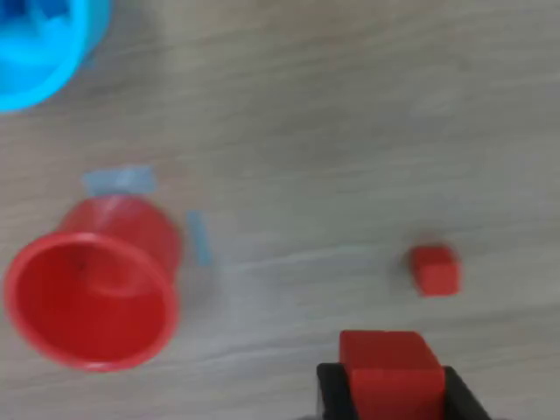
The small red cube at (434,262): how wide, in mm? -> 31 mm
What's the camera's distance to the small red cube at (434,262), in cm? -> 35.4 cm
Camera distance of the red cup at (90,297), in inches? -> 14.4 in
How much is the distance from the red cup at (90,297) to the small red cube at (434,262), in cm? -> 23.3 cm
